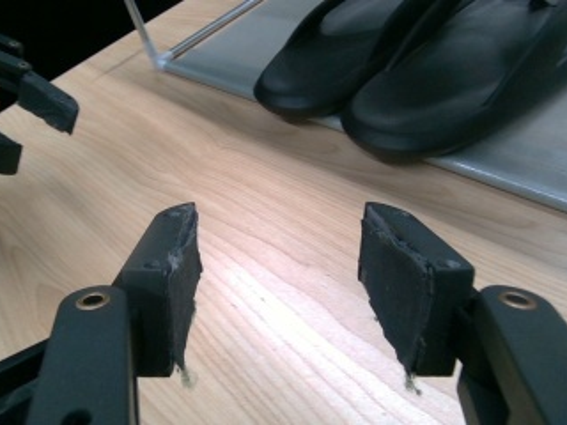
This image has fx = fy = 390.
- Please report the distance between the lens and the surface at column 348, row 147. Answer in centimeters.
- 30.0 centimeters, roughly.
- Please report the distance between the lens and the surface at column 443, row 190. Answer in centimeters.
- 25.8 centimeters, roughly.
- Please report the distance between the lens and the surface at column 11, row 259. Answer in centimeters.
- 28.8 centimeters, roughly.
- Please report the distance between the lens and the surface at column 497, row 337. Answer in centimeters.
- 6.4 centimeters, roughly.
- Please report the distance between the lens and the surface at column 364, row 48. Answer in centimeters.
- 32.2 centimeters, roughly.
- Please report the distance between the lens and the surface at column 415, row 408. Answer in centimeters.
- 18.0 centimeters, roughly.
